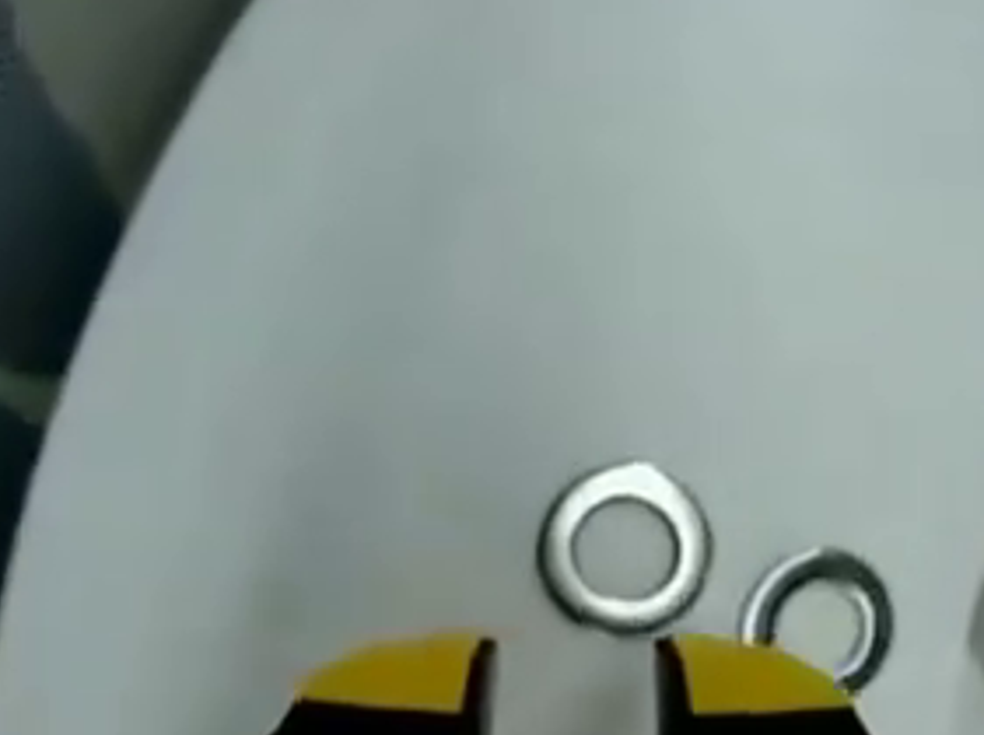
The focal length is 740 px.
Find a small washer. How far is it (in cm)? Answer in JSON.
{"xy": [632, 481], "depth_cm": 15.0}
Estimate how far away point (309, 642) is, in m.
0.137
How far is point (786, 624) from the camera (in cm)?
14.2
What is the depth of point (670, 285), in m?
0.166
